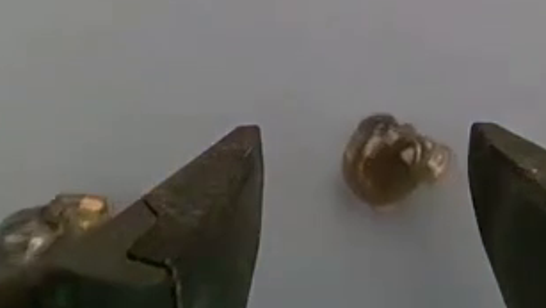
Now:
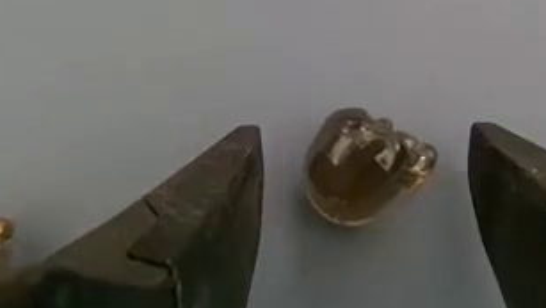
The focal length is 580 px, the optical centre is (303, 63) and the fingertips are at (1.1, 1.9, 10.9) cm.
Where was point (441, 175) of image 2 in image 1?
[453, 170]
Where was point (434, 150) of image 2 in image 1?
[448, 149]
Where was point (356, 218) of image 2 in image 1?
[384, 202]
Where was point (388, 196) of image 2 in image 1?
[411, 186]
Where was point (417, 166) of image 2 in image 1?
[434, 161]
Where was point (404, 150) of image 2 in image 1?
[424, 148]
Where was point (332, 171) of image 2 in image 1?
[366, 164]
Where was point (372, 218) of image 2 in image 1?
[397, 203]
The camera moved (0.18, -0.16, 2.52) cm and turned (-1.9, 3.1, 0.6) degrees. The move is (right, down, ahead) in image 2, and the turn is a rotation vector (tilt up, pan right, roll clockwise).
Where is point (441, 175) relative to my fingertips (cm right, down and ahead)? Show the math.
Match in image 1: (453, 170)
Lens distortion: small
With the camera's turn undone = (453, 170) rotated by (1.9, -3.1, -0.6) degrees = (420, 148)
Parallax in y = 148 - 175 = -27 px
Pixels from centre = 148 - 63 = 85 px
Depth = (focal length * move down - pixels from centre * move ahead) / parallax = (580 * (-0.16) - 85 * 2.52) / (-27) = (-92.8 - 214.2) / (-27) = -307 / (-27) = 11.4 cm
Right of the camera = (x - centre x) * depth / focal length = (441 - 303) * 11.4 / 580 = 2.7 cm
Down from the camera = (y - centre y) * depth / focal length = (175 - 63) * 11.4 / 580 = 2.2 cm
From the fingertips = (right, down, depth) - fingertips = (2.7, 2.2, 11.4) - (1.1, 1.9, 10.9) = (1.6, 0.3, 0.5) cm
Between the fingers? yes
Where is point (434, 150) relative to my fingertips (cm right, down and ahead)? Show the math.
Match in image 1: (448, 149)
Lens distortion: small
With the camera's turn undone = (448, 149) rotated by (1.9, -3.1, -0.6) degrees = (415, 127)
Parallax in y = 127 - 150 = -23 px
Pixels from centre = 127 - 63 = 64 px
Depth = (focal length * move down - pixels from centre * move ahead) / parallax = (580 * (-0.16) - 64 * 2.52) / (-23) = (-92.8 - 161.28) / (-23) = -254.08 / (-23) = 11.0 cm
Right of the camera = (x - centre x) * depth / focal length = (434 - 303) * 11.0 / 580 = 2.5 cm
Down from the camera = (y - centre y) * depth / focal length = (150 - 63) * 11.0 / 580 = 1.6 cm
From the fingertips = (right, down, depth) - fingertips = (2.5, 1.6, 11.0) - (1.1, 1.9, 10.9) = (1.4, -0.3, 0.1) cm
Between the fingers? yes
